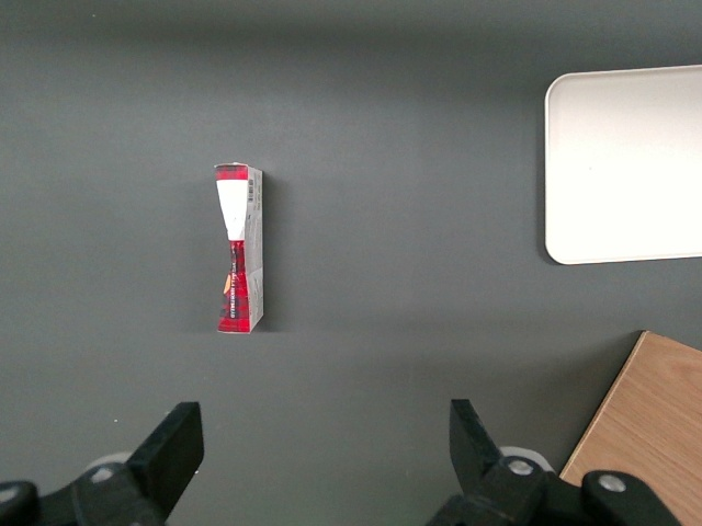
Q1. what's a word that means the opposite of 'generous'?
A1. 'stingy' is a good opposite of generous.

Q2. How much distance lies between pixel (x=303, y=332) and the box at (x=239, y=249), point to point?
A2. Approximately 18.2 cm

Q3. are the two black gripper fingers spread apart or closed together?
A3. they're spread apart with a wide gap between them.

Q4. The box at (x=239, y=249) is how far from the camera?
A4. Approximately 51.9 cm

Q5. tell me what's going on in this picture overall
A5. a narrow red and white carton sits on a plain grey surface, with a pale rounded-corner item at the upper right and a brown item at the lower right. two black gripper fingers poke in from the bottom edge.

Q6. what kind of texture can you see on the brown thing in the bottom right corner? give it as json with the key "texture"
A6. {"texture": "wood grain"}

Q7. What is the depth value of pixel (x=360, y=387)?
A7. Approximately 65.2 cm

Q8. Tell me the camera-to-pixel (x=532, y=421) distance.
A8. Approximately 65.8 cm

